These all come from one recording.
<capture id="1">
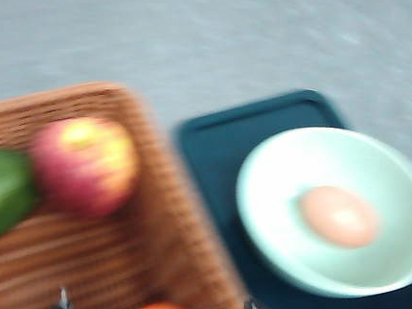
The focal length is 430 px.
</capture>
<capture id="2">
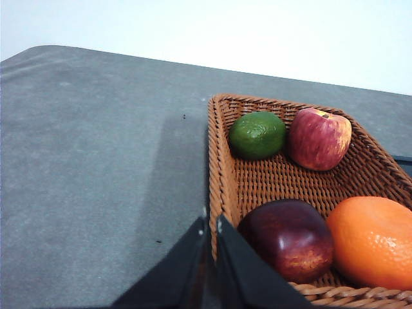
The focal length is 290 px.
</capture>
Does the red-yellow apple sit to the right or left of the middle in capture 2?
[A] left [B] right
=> B
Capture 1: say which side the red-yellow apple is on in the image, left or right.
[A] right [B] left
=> B
